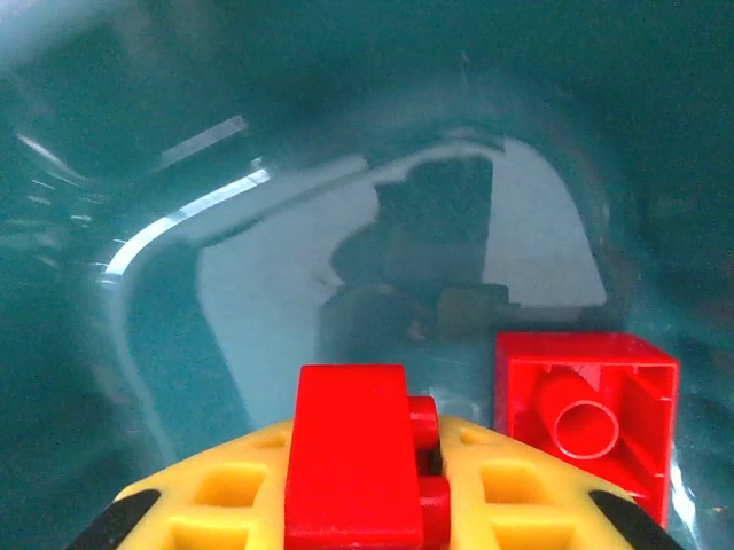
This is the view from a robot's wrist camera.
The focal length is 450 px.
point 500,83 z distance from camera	9.3 centimetres.
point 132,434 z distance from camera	12.2 centimetres.
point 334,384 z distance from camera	8.4 centimetres.
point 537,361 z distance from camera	9.6 centimetres.
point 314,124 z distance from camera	10.0 centimetres.
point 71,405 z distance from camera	11.2 centimetres.
